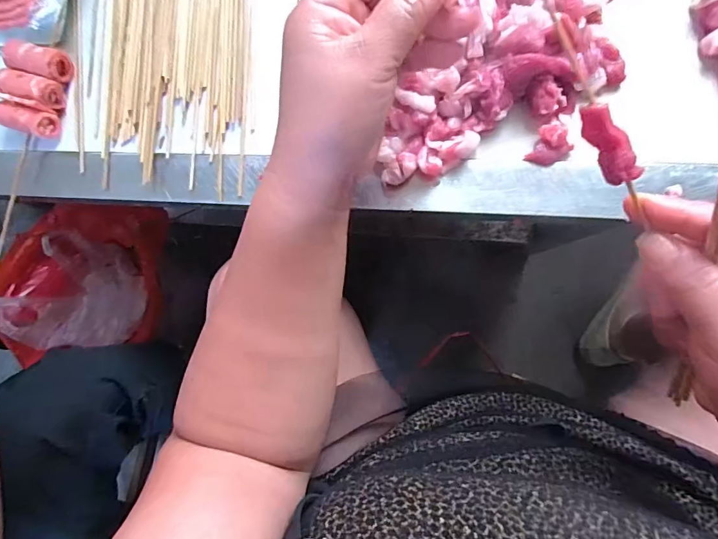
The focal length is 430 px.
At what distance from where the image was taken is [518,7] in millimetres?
284

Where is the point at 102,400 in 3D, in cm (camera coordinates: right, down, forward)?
(-22.7, 11.6, 35.6)

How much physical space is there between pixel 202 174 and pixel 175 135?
1.54 inches

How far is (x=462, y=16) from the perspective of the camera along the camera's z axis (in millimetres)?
218

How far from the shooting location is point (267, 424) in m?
0.251

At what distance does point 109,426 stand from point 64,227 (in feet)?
1.080

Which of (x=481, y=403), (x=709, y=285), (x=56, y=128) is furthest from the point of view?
(x=481, y=403)

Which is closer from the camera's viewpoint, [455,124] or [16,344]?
[455,124]

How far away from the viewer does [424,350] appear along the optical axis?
806 millimetres

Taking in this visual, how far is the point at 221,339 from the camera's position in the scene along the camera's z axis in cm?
25.0

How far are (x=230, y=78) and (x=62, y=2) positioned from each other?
15.6 centimetres

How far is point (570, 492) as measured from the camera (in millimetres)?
255

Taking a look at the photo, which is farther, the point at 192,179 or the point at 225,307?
the point at 192,179

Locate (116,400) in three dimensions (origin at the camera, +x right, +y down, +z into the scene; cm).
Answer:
(-22.1, 11.9, 36.7)

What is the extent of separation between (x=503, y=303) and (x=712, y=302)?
615 millimetres

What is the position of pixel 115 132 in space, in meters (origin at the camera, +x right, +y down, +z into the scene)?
(-0.192, -0.108, 0.318)

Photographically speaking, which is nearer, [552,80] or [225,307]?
[225,307]

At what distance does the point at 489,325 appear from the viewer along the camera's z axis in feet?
2.687

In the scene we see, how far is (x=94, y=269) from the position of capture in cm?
56.6

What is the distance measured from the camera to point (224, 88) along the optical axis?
315mm

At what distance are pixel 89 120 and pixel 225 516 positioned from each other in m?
0.307

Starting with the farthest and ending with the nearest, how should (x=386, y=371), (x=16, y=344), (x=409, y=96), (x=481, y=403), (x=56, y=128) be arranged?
1. (x=386, y=371)
2. (x=16, y=344)
3. (x=481, y=403)
4. (x=56, y=128)
5. (x=409, y=96)

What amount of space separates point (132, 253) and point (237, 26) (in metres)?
0.394
